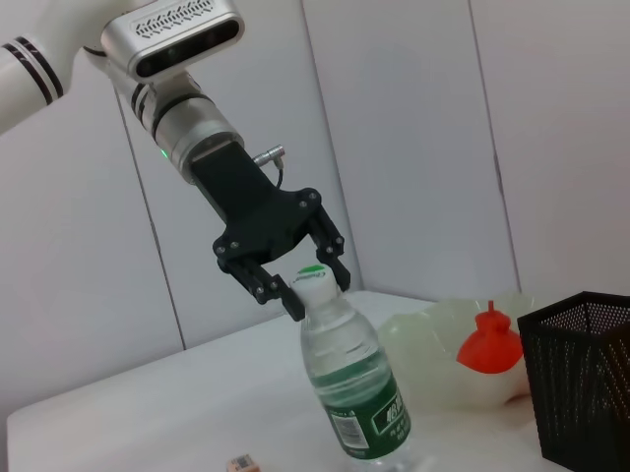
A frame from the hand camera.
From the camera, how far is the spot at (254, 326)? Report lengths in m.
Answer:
1.005 meters
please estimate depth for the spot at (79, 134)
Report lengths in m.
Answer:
0.890 meters
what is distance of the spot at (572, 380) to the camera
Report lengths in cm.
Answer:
40.0 centimeters
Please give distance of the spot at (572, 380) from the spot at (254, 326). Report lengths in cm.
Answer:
66.9 centimeters
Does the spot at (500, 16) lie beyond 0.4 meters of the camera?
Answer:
Yep
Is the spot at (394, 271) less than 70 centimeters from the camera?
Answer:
Nope
